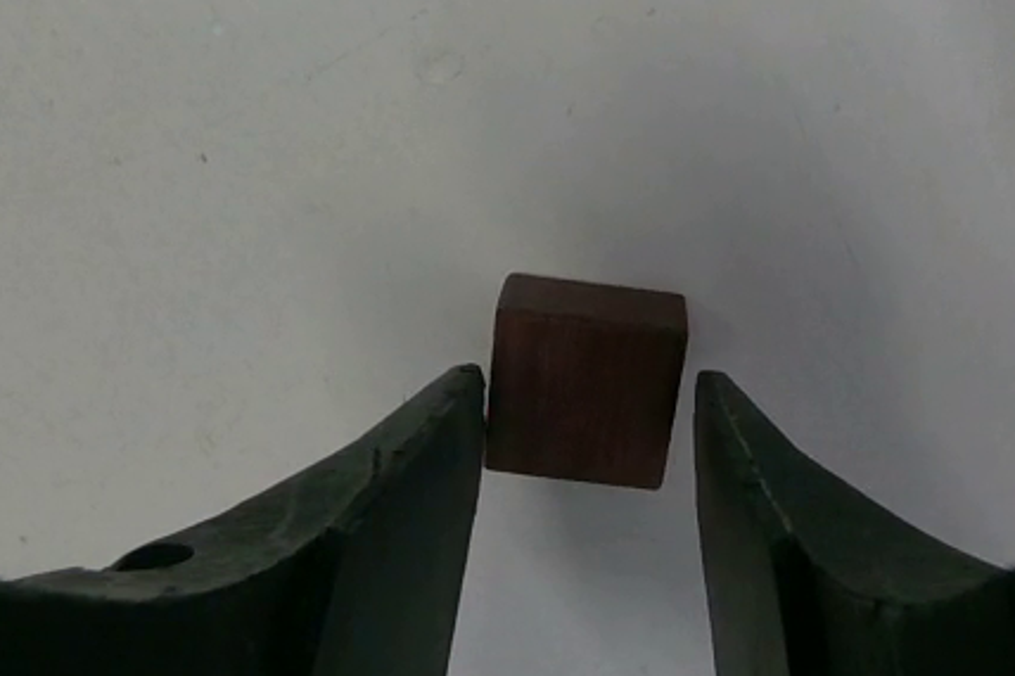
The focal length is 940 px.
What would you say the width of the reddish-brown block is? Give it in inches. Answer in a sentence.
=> My estimate is 1.1in.
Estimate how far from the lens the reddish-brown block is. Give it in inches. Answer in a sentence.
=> I'd say 5.6in.
